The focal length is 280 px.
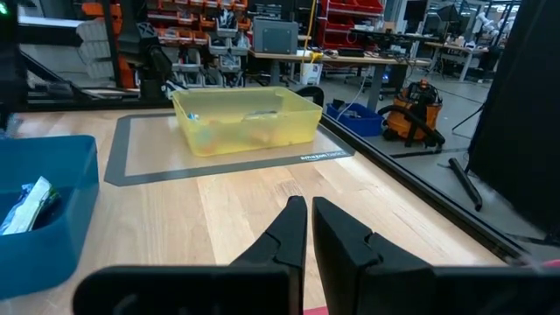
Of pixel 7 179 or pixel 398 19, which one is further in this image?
pixel 398 19

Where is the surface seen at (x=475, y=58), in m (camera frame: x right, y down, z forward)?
(3.338, -1.726, 4.813)

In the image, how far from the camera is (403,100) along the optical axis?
2.688 m

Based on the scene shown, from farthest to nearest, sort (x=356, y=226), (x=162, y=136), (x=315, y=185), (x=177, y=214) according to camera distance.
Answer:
(x=162, y=136) > (x=315, y=185) > (x=177, y=214) > (x=356, y=226)

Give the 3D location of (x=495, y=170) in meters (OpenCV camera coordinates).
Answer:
(1.605, 0.086, 2.098)

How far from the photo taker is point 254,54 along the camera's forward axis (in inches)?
91.66

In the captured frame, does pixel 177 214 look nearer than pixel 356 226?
No

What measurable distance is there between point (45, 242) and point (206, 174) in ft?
0.734

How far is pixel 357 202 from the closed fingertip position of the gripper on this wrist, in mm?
304

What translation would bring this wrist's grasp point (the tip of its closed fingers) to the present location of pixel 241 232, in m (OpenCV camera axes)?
(-0.056, 0.066, 0.215)

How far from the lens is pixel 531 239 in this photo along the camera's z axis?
1659mm

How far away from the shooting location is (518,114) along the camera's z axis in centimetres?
192.8

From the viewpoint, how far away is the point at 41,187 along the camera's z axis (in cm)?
31.3

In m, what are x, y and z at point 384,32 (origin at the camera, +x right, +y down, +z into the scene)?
(1.238, -1.507, 3.370)

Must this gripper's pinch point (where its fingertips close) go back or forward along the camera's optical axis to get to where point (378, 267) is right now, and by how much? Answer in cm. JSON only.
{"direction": "back", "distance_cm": 5.2}

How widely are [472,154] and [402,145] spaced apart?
1.940 feet

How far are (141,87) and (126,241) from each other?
470 mm

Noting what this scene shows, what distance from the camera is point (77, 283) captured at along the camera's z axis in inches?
9.73

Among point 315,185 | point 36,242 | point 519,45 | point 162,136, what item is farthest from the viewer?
point 519,45

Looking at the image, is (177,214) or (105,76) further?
(105,76)

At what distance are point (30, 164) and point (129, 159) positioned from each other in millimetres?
124

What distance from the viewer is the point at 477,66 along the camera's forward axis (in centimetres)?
482.7

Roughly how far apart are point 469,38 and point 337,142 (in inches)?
211.20

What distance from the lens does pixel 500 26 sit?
4.439 metres

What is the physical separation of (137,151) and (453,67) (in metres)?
5.773

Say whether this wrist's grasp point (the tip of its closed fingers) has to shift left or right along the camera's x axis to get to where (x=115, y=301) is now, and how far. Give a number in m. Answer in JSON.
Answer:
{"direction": "left", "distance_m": 0.032}

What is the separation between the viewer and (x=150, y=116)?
61.9cm
